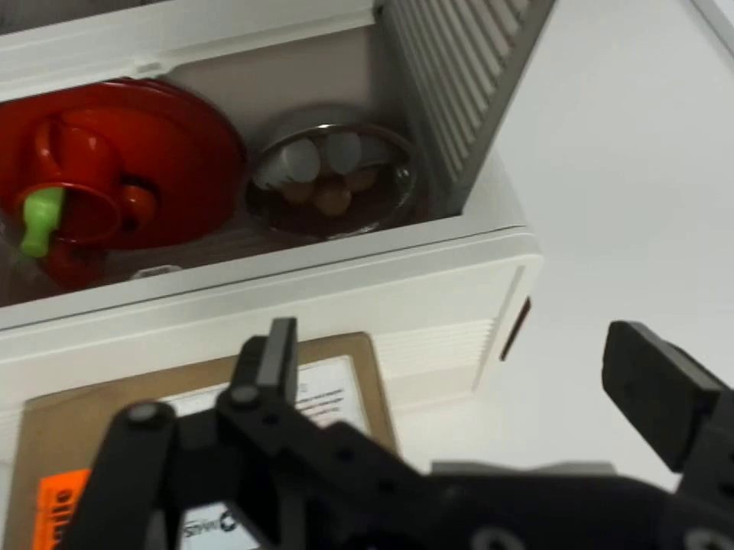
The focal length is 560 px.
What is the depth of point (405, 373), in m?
0.479
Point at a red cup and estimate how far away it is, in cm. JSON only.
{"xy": [86, 164], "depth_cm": 50.9}
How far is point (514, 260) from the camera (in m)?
0.333
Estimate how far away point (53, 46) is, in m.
0.447
